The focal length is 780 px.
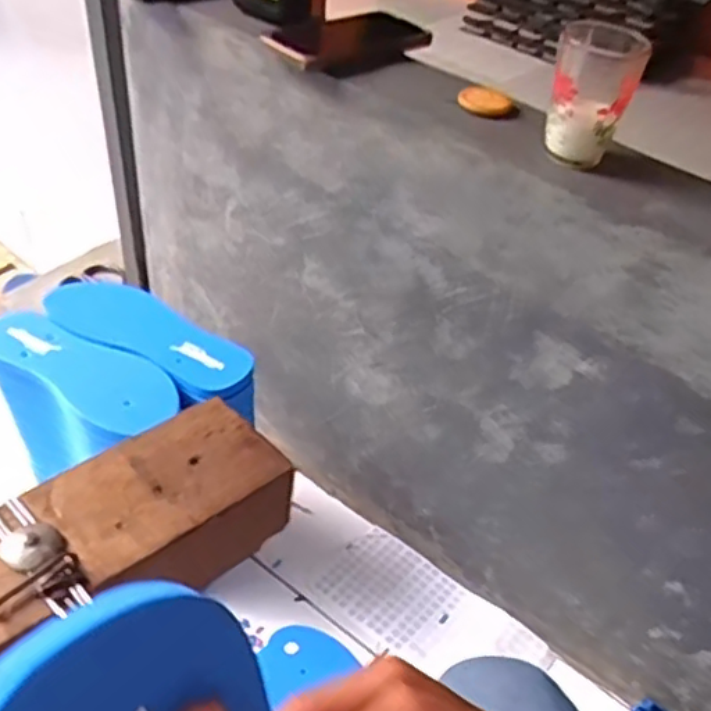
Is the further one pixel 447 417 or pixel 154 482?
pixel 447 417

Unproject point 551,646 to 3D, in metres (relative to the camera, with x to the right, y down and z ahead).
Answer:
(0.219, 0.324, 0.843)

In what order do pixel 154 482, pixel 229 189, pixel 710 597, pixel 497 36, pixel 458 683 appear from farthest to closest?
pixel 497 36, pixel 229 189, pixel 710 597, pixel 458 683, pixel 154 482

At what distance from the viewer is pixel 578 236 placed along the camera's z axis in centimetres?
61.4

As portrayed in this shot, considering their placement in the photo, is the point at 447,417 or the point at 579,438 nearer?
the point at 579,438

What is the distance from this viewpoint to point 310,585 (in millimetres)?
908

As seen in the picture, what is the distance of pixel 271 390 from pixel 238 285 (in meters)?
0.148

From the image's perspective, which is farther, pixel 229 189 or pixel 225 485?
pixel 229 189

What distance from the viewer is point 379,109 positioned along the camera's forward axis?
27.42 inches

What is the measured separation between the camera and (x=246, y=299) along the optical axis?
952mm

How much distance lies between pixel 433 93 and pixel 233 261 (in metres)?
0.339

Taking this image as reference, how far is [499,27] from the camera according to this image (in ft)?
6.927

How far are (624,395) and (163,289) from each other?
650 mm

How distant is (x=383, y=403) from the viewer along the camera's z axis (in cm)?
86.9

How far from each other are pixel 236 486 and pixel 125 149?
810mm

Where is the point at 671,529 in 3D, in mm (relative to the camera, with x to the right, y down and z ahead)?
(281, 155, 674)

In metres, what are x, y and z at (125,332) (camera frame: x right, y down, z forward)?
(-0.235, -0.022, 0.819)

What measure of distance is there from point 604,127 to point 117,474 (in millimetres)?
460

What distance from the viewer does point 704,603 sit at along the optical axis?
0.681 m

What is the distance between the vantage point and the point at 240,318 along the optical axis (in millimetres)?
979

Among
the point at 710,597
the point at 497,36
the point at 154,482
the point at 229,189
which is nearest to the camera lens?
the point at 154,482

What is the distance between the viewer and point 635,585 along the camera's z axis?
731 millimetres

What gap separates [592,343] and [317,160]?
317mm
